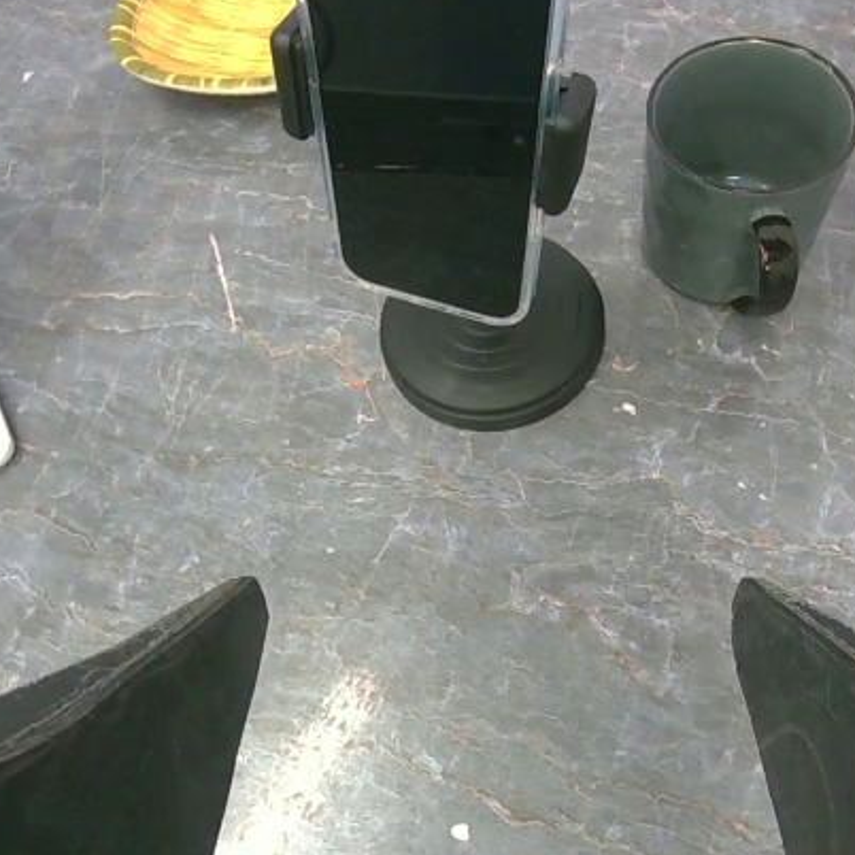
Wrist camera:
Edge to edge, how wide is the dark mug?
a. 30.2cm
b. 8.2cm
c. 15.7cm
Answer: b. 8.2cm
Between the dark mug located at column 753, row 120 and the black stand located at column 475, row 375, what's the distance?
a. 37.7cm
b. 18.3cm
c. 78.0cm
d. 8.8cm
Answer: b. 18.3cm
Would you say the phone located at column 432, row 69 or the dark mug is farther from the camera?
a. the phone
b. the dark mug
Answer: b. the dark mug
